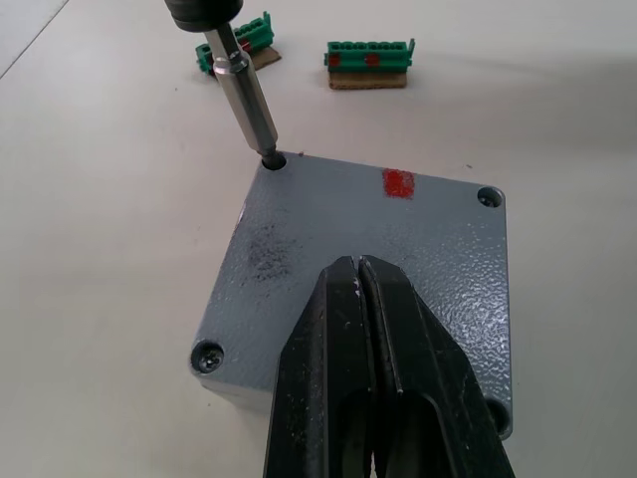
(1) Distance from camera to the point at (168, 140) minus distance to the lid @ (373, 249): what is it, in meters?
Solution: approx. 0.082 meters
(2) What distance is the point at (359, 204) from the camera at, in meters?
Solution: approx. 0.110 meters
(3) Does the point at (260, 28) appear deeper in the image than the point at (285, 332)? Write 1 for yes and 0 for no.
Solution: 1
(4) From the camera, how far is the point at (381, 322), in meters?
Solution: approx. 0.073 meters
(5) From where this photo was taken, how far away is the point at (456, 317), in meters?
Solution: approx. 0.093 meters
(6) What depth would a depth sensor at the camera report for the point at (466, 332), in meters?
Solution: approx. 0.091 meters
